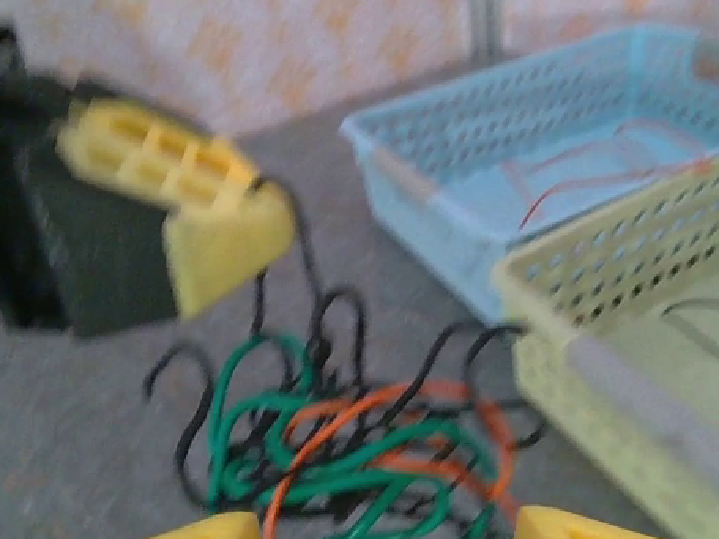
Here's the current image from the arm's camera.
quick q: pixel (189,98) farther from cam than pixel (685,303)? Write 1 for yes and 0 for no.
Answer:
1
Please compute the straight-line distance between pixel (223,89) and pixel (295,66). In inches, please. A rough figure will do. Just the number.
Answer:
3
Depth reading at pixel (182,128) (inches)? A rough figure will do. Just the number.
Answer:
7
